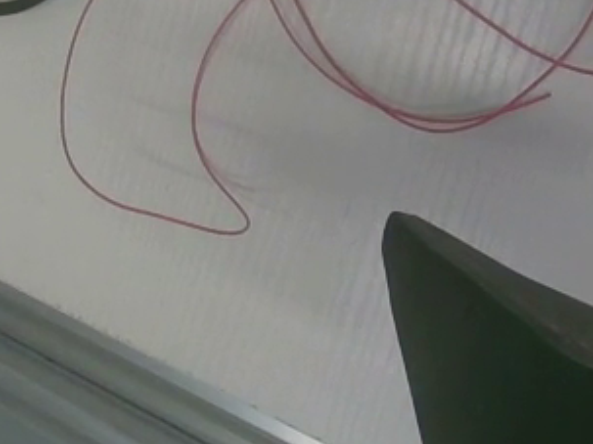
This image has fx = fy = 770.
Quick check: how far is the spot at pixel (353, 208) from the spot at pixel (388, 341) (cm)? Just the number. 4.8
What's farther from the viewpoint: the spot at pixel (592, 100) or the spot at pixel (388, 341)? spot at pixel (388, 341)
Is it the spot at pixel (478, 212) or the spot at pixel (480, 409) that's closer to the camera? spot at pixel (480, 409)
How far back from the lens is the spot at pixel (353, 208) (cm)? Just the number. 27.4
